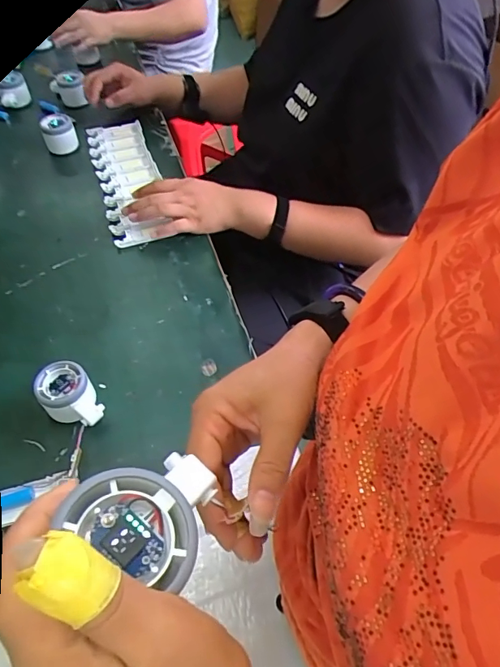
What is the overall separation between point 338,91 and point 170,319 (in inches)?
17.28

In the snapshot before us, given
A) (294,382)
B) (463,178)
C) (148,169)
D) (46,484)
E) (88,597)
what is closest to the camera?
(88,597)

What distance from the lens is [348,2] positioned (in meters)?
0.723

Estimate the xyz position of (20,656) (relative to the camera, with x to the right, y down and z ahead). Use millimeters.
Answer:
(-79, 111, 158)

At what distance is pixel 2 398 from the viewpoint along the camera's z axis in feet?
1.884

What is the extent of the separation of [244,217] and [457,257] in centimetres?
54.3

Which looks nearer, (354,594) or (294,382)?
(354,594)

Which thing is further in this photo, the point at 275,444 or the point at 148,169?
the point at 148,169

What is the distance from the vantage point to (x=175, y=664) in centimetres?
15.3

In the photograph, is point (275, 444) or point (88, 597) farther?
point (275, 444)

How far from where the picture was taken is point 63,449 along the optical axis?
53.3 centimetres

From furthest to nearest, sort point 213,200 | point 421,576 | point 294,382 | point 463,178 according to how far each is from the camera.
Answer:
point 213,200 → point 294,382 → point 463,178 → point 421,576

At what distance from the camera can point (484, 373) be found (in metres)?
0.185

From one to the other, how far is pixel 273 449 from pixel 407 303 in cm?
10.9

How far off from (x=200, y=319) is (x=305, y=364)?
364mm

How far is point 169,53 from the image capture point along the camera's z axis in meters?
1.218

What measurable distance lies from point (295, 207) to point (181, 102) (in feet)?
1.332

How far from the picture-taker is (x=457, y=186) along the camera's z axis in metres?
0.240

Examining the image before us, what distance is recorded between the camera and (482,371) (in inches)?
7.29

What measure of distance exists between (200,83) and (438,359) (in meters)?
0.926

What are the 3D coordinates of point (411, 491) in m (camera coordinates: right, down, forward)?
(0.071, 0.069, 0.200)

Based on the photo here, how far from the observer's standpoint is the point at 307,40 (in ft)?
2.559

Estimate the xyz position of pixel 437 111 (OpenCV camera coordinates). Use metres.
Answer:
(0.265, -0.314, 0.651)
